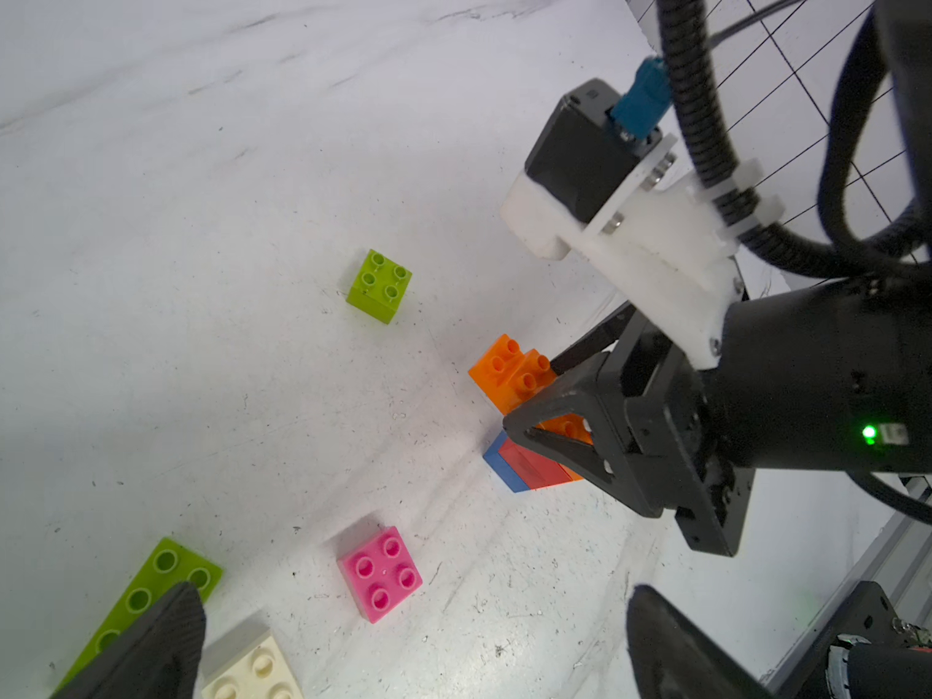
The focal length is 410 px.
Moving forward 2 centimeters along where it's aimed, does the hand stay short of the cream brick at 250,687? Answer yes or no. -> yes
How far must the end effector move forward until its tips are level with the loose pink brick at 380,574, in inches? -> 3.1 inches
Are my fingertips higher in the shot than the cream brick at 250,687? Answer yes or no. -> yes
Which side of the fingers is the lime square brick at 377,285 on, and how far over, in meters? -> 0.025 meters left
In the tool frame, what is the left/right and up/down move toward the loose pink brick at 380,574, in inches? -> 0.7 inches left, 3.5 inches down
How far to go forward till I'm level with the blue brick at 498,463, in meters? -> 0.145 meters
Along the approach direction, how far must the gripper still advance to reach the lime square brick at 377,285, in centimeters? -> 19.0 centimeters
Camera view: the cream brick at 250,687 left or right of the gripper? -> left
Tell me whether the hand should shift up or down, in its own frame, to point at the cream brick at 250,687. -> down
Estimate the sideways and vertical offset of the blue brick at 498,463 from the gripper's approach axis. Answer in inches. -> 2.0 inches right, 3.1 inches down
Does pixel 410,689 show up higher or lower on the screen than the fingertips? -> lower
